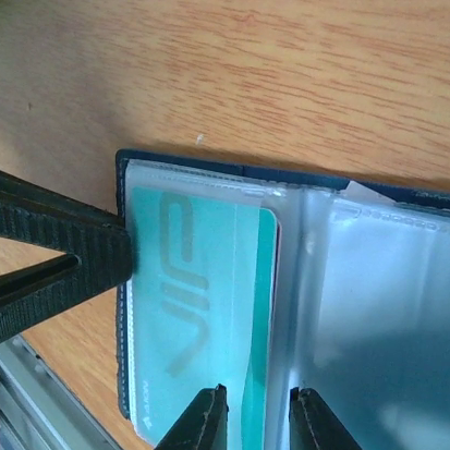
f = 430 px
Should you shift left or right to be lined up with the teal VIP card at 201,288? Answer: Left
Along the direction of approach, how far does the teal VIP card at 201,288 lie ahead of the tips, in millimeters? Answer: 28 mm
